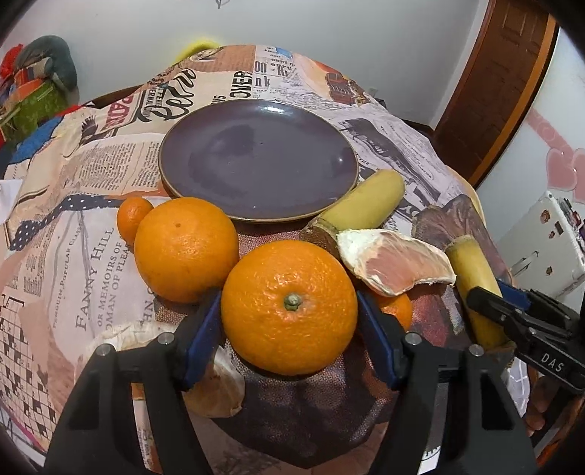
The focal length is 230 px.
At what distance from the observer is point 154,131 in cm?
21.7

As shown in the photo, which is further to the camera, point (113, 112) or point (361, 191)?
point (113, 112)

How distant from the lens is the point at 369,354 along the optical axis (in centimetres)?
8.4

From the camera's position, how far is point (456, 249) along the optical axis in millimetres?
173

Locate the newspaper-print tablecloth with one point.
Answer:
(83, 254)

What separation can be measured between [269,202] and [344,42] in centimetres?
160.6

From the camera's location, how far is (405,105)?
1.648 m

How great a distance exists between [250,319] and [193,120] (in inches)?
8.78

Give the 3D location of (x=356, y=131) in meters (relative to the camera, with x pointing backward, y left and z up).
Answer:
(-0.285, -0.087, 0.144)

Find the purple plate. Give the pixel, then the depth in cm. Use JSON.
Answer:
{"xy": [258, 158], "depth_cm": 21.4}

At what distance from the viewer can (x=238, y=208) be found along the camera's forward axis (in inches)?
6.60

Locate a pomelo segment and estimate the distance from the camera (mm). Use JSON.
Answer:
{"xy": [396, 267], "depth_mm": 121}

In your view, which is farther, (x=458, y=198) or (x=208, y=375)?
(x=458, y=198)

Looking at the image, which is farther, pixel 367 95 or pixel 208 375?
pixel 367 95

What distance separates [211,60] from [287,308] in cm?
59.7

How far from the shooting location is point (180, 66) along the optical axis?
0.430 m

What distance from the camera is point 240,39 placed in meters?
0.969

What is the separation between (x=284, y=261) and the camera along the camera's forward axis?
0.313ft

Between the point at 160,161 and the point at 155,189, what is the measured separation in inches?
1.01

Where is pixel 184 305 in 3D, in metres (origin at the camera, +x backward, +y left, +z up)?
(-0.120, 0.062, -0.040)
